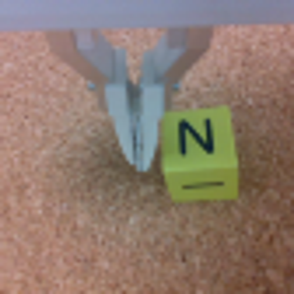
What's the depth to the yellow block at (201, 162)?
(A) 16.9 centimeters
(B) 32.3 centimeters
(A) 16.9 centimeters
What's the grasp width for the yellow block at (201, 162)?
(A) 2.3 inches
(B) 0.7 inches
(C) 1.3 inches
(C) 1.3 inches
